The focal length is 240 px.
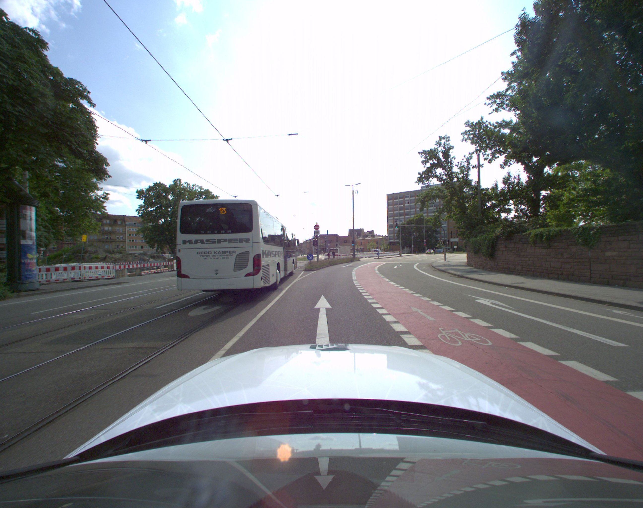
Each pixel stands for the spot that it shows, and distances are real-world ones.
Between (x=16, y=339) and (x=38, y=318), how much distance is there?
2124 mm

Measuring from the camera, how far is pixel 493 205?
29821mm

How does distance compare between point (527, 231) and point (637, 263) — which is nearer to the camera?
point (637, 263)

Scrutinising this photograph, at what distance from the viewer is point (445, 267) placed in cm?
2214

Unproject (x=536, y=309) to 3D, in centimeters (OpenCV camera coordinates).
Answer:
(557, 150, 636)

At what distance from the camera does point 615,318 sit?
18.1 ft

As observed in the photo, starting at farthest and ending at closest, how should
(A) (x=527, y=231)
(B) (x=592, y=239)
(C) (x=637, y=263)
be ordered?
(A) (x=527, y=231)
(B) (x=592, y=239)
(C) (x=637, y=263)

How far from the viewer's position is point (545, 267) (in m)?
12.4

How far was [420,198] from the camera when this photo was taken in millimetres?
32524

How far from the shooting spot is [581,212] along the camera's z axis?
13345 millimetres

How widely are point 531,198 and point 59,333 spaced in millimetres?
33108

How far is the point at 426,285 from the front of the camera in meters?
11.2

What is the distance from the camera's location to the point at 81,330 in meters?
4.98

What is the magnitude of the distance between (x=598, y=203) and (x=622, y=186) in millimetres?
1108

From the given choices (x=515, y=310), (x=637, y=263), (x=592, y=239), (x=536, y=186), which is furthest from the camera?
(x=536, y=186)

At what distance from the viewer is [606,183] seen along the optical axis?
11.0 m

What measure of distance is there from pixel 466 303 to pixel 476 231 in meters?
18.3

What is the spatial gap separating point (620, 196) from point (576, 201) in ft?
4.99

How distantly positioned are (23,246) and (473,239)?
2828cm

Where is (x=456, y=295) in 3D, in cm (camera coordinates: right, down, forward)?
(472, 152, 872)

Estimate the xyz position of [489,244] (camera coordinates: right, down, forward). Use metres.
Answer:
(11.41, -0.52, 16.76)

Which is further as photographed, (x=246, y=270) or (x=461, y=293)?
(x=461, y=293)
